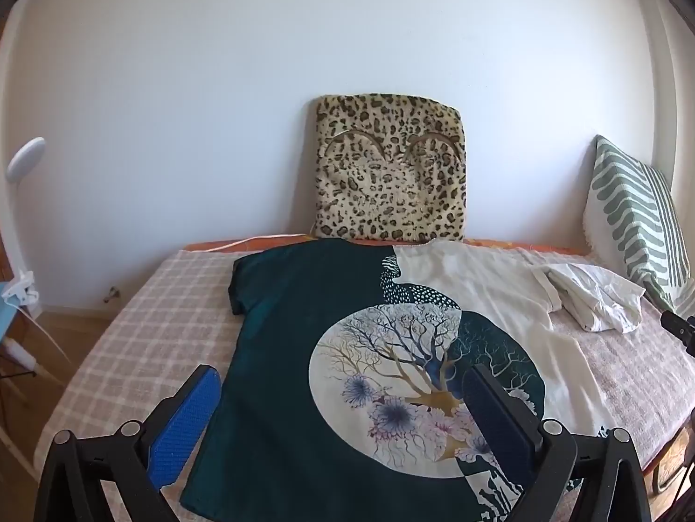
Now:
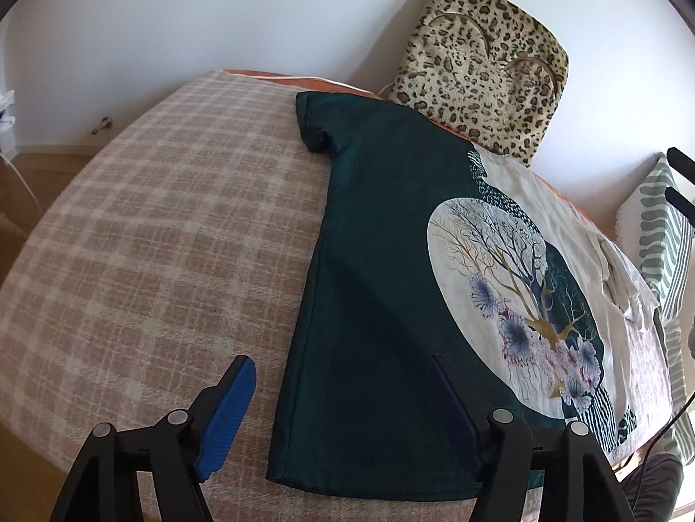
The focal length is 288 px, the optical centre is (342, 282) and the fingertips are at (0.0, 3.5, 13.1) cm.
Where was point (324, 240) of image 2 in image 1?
[228, 381]
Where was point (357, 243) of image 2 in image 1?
[251, 377]
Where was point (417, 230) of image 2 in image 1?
[304, 356]
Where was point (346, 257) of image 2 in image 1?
[242, 391]
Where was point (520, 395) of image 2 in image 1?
[391, 464]
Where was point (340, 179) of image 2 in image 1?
[247, 332]
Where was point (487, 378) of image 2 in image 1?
[349, 454]
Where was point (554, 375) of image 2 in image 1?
[447, 439]
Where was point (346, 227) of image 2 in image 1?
[245, 369]
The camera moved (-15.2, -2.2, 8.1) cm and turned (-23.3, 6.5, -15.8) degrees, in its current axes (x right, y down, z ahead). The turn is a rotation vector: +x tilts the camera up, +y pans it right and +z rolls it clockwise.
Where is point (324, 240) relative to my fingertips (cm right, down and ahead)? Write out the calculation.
In image 1: (228, 381)
Lens distortion: too large to triangulate
Depth by eye ≈ 19.6 cm
Right of the camera = (x - centre x) * depth / focal length = (324 - 342) * 19.6 / 288 = -1.2 cm
Down from the camera = (y - centre y) * depth / focal length = (240 - 282) * 19.6 / 288 = -2.9 cm
From the fingertips = (right, down, depth) - fingertips = (-1.2, -2.9, 19.6) - (0.0, 3.5, 13.1) = (-1.2, -6.4, 6.5) cm
Between the fingers? no
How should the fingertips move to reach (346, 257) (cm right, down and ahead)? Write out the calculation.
In image 1: (242, 391)
Lens distortion: too large to triangulate
Depth by eye ≈ 19.5 cm
Right of the camera = (x - centre x) * depth / focal length = (346 - 342) * 19.5 / 288 = 0.3 cm
Down from the camera = (y - centre y) * depth / focal length = (257 - 282) * 19.5 / 288 = -1.7 cm
From the fingertips = (right, down, depth) - fingertips = (0.3, -1.7, 19.5) - (0.0, 3.5, 13.1) = (0.3, -5.2, 6.4) cm
Between the fingers? no
